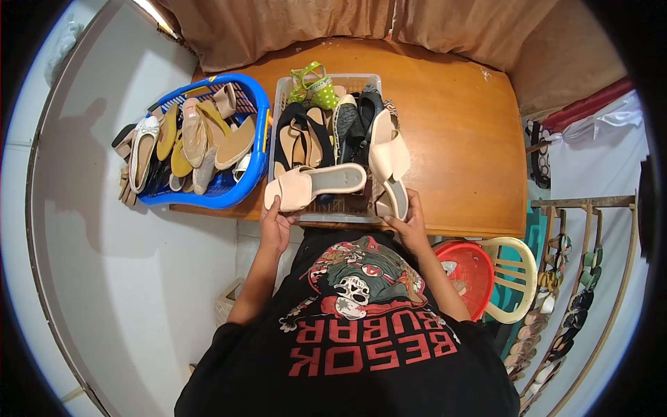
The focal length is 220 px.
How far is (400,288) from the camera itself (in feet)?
0.924

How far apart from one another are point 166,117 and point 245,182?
0.455 meters

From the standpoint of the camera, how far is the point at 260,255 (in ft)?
1.469

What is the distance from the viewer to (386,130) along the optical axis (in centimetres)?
38.4

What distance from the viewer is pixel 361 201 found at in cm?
67.1

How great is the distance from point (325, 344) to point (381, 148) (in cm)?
32.5

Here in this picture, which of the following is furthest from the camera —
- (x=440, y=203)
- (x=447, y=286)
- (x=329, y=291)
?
(x=440, y=203)

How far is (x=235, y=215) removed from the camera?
2.507ft

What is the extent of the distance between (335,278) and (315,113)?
0.442 metres

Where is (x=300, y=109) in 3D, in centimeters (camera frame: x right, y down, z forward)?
(-7.5, -28.1, 55.5)

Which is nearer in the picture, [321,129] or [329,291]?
[329,291]

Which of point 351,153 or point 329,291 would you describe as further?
point 351,153

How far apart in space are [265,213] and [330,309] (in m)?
0.304

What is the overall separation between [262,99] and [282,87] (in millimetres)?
119

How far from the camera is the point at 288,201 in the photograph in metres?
0.462

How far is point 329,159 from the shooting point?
1.787 ft

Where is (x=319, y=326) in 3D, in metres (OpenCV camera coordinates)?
(-0.009, 0.136, 0.223)

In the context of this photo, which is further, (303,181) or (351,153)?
(351,153)

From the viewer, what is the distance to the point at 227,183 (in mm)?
725

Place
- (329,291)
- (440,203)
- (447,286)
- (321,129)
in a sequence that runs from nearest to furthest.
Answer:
(329,291) → (447,286) → (321,129) → (440,203)

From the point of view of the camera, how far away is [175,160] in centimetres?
52.3

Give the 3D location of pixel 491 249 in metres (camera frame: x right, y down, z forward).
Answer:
(1.094, 0.266, 1.109)

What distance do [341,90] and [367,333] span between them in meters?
0.612
